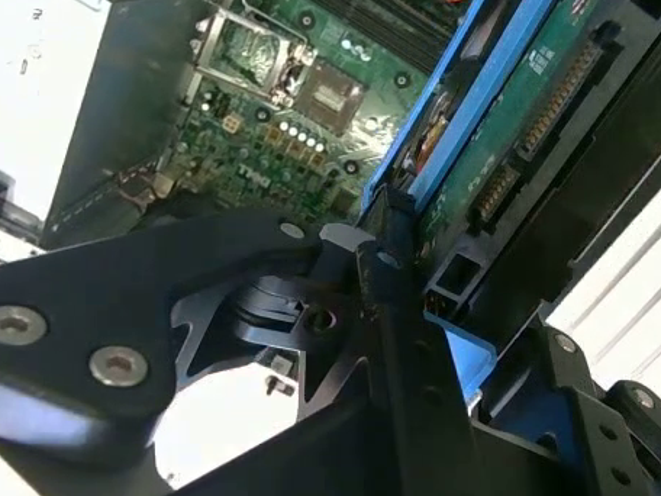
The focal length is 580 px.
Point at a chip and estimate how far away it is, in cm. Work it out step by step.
Location: (331, 96)
Opposite edges: (304, 83), (355, 111)
Apparent span = sqrt((355 - 304)^2 + (111 - 83)^2) = 58 px
Real span ≈ 4.1 cm
Distance = focal length * real span / apparent span = 580 * 4.1 / 58 = 41.0 cm
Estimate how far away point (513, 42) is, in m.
0.13
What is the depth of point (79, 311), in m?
0.07
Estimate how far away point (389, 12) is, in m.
0.38
